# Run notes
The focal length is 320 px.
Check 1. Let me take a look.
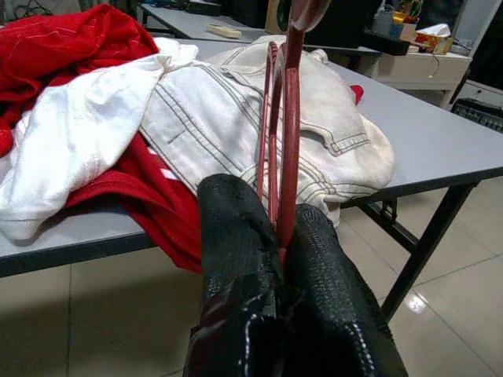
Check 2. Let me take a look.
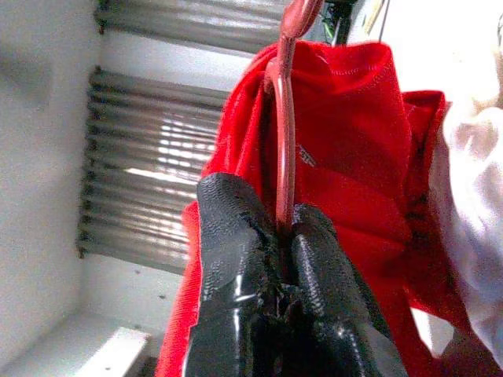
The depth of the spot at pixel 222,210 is 72 millimetres.
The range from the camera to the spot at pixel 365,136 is 161 millimetres.
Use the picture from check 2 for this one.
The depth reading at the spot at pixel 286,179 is 86 millimetres.
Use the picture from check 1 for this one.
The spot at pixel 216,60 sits 410 millimetres from the camera.
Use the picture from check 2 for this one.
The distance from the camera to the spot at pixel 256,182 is 110 millimetres.
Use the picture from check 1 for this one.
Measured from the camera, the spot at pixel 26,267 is 185 millimetres away.
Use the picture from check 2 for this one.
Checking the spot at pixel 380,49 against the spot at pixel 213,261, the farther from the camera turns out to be the spot at pixel 380,49.
